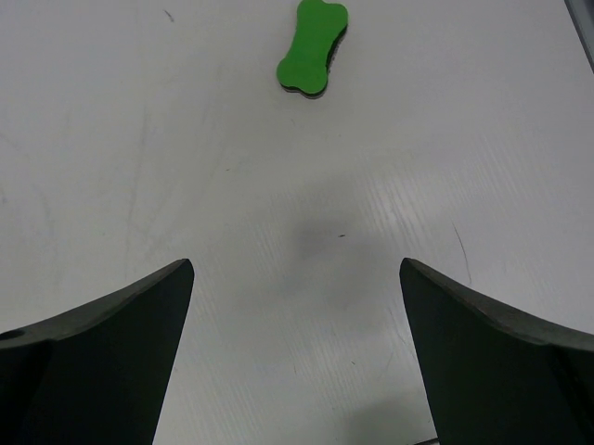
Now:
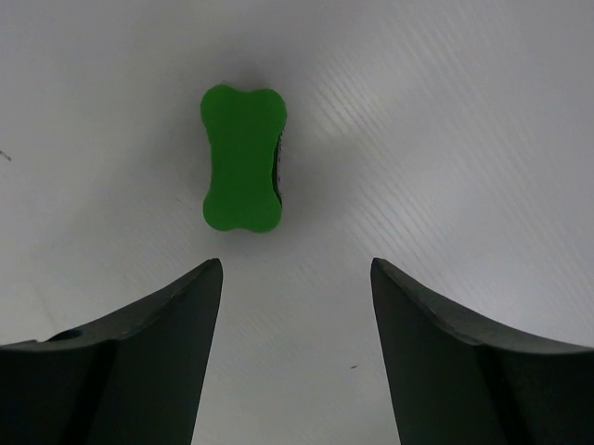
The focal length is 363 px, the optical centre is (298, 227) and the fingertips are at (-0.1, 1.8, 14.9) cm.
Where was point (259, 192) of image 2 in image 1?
[316, 65]
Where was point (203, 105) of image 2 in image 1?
[300, 3]
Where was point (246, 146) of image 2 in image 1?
[317, 33]
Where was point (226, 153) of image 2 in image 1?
[304, 33]
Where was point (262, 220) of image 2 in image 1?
[311, 84]
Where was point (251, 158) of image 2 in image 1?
[317, 41]
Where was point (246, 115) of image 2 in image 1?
[323, 15]
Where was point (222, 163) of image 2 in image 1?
[300, 39]
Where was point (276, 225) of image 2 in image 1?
[320, 94]
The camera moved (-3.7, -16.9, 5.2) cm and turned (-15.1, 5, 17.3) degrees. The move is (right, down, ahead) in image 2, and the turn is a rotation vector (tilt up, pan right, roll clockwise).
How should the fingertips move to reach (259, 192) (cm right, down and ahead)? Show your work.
In image 1: (316, 65)
Lens distortion: small
Without the rotation = (316, 65) rotated by (15.1, -5, -17.3) degrees = (211, -61)
Shift in y = -61 - 192 = -253 px
Pixels from centre = -61 - 227 = -288 px
Depth = (focal length * move down - pixels from centre * move ahead) / shift = (363 * (-16.9) - (-288) * 5.2) / (-253) = (-6134.7 - (-1497.6)) / (-253) = -4637.1 / (-253) = 18.3 cm
Right of the camera = (x - centre x) * depth / focal length = (259 - 298) * 18.3 / 363 = -2.0 cm
Down from the camera = (y - centre y) * depth / focal length = (192 - 227) * 18.3 / 363 = -1.8 cm
Offset = (right, down, depth) - fingertips = (-2.0, -1.8, 18.3) - (-0.1, 1.8, 14.9) = (-1.9, -3.6, 3.4) cm
Would the fingertips close on that exact spot? no
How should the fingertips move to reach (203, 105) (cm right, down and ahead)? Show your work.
In image 1: (300, 3)
Lens distortion: small
Without the rotation = (300, 3) rotated by (15.1, -5, -17.3) degrees = (164, -144)
Shift in y = -144 - 105 = -249 px
Pixels from centre = -144 - 227 = -371 px
Depth = (focal length * move down - pixels from centre * move ahead) / shift = (363 * (-16.9) - (-371) * 5.2) / (-249) = (-6134.7 - (-1929.2)) / (-249) = -4205.5 / (-249) = 16.9 cm
Right of the camera = (x - centre x) * depth / focal length = (203 - 298) * 16.9 / 363 = -4.4 cm
Down from the camera = (y - centre y) * depth / focal length = (105 - 227) * 16.9 / 363 = -5.7 cm
Offset = (right, down, depth) - fingertips = (-4.4, -5.7, 16.9) - (-0.1, 1.8, 14.9) = (-4.3, -7.5, 2.0) cm
Would the fingertips close on that exact spot? no
